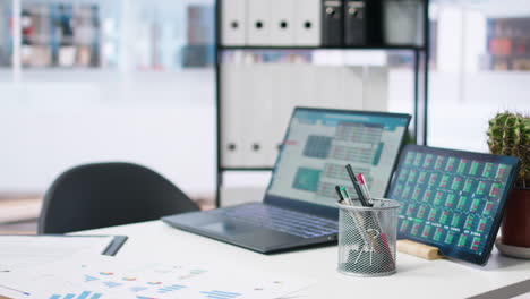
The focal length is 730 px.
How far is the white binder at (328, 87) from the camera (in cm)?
277.1
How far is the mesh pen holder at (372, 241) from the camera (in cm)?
114.6
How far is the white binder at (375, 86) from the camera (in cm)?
280.1
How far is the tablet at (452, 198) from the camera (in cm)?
124.7
